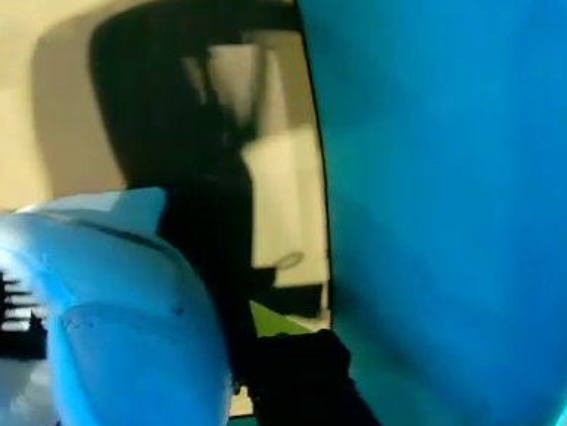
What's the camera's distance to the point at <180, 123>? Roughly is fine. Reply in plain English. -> The camera is 14 cm from the point at <180, 123>.
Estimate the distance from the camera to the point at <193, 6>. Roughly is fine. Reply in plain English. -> 13 cm or so.
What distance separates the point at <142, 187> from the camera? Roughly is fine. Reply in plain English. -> That's 13 cm.
